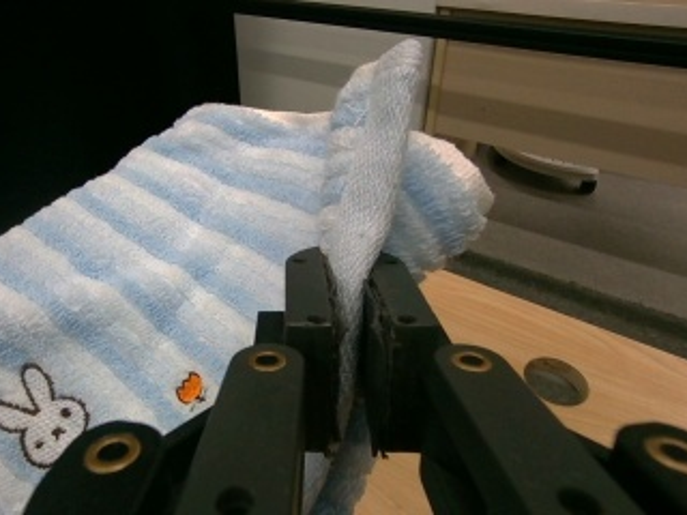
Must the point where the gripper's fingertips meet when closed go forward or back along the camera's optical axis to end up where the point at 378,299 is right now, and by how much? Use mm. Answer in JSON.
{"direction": "back", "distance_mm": 22}

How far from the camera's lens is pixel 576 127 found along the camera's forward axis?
126.5 cm

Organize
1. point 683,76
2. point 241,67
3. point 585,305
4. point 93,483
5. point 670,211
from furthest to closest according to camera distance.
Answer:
point 670,211 → point 241,67 → point 585,305 → point 683,76 → point 93,483

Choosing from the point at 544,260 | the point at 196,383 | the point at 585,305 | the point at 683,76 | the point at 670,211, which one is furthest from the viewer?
the point at 670,211

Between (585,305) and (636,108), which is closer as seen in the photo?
(636,108)

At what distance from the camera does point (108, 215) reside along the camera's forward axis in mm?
156

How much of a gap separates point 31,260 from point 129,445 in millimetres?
110

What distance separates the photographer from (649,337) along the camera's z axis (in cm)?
126.5

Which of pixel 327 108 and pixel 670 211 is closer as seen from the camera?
pixel 327 108

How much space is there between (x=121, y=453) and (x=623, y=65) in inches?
53.99

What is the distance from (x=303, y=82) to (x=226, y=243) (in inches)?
58.01

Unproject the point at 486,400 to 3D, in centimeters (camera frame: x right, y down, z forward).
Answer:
(1.8, 1.9, 6.2)

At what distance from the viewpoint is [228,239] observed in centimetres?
15.7

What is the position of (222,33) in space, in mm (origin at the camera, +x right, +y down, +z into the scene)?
(-339, -626, 1269)

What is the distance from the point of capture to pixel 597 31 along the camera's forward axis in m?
0.896

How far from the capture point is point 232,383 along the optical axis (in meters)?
0.064

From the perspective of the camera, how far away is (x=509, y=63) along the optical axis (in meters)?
1.251

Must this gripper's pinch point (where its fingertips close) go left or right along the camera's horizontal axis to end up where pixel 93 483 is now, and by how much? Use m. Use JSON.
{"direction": "left", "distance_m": 0.026}

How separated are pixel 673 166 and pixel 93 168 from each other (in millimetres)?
1470

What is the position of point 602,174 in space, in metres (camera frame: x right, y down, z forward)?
(0.987, -0.318, 1.884)

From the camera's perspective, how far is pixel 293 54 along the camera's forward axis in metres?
1.479

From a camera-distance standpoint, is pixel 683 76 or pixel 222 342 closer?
pixel 222 342

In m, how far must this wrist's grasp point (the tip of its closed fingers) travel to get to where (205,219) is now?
0.071

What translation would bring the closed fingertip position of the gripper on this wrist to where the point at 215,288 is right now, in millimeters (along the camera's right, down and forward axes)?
(-38, 3, 31)

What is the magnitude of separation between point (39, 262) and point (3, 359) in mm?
34

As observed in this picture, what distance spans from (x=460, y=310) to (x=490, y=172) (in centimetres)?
155.0

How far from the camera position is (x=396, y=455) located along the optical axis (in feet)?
1.129
